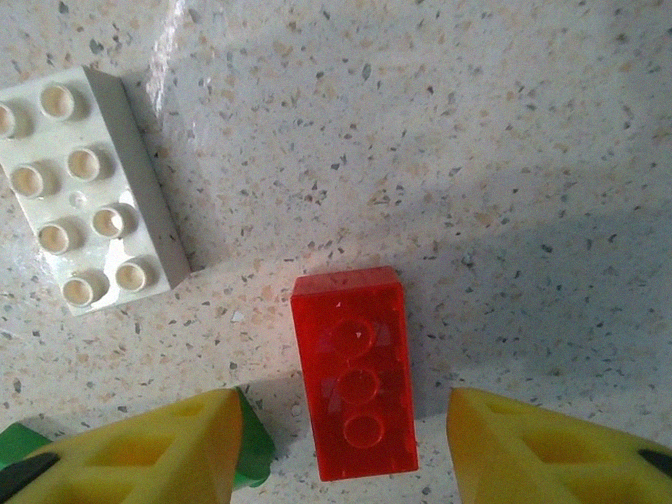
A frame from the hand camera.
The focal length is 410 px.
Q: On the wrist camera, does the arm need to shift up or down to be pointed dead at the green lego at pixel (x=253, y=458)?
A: Down.
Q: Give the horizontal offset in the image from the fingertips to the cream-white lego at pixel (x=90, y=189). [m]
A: 0.072m left.
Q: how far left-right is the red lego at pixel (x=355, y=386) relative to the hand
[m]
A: 0.004m right.
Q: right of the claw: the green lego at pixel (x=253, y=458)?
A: No.
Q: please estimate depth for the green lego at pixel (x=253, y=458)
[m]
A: 0.139m.
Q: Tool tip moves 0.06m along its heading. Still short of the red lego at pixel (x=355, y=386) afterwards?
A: No.
